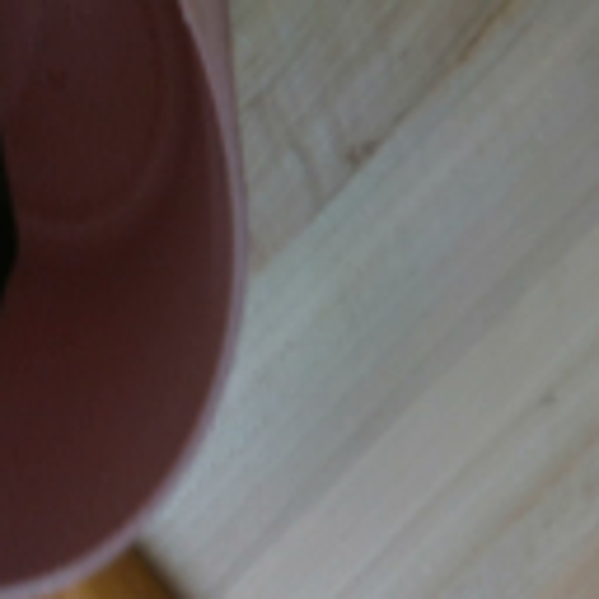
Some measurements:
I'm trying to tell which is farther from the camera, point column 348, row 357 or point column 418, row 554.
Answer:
I think point column 418, row 554.
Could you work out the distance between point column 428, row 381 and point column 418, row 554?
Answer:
Best guess: 55 mm.
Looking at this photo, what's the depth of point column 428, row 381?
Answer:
I'd say 195 mm.
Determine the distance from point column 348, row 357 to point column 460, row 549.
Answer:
Around 81 mm.
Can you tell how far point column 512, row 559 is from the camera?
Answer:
About 228 mm.
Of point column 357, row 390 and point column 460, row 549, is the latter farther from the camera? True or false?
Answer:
True
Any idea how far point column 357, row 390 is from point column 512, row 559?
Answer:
It's about 92 mm.
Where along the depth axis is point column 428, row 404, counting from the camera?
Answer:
Roughly 198 mm.
